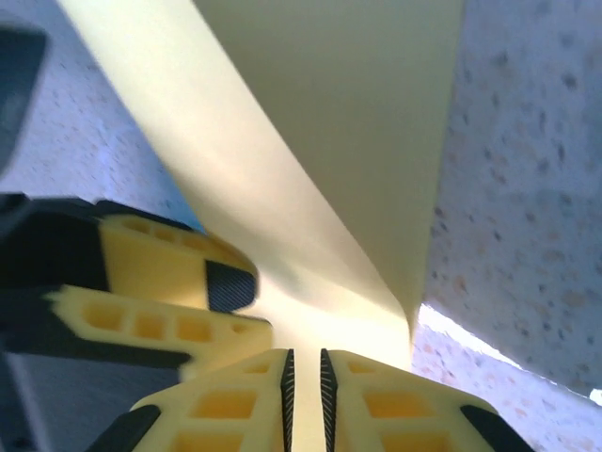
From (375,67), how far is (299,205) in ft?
0.161

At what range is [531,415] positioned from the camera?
0.301ft

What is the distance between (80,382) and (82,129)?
195 millimetres

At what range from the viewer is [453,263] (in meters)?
0.095

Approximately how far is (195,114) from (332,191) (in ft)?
0.228

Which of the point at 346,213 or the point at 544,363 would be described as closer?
the point at 544,363

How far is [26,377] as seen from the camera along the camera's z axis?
0.254ft

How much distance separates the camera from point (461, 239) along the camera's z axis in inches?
3.62

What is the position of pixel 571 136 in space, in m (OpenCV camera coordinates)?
(0.053, -0.019, 0.072)

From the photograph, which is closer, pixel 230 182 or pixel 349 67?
pixel 349 67

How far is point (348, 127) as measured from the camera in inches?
4.13

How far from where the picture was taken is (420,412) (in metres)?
0.065

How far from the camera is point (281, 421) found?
0.065 meters

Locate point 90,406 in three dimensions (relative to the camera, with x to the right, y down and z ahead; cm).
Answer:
(-4.9, 4.1, 8.4)

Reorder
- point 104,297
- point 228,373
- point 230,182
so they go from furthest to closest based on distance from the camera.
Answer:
point 230,182 → point 104,297 → point 228,373

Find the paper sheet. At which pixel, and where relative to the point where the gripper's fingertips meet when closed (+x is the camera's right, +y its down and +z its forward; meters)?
(357,113), offset (0.014, -0.067, 0.009)

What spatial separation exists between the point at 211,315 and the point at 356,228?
0.051 m

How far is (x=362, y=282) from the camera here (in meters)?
0.115
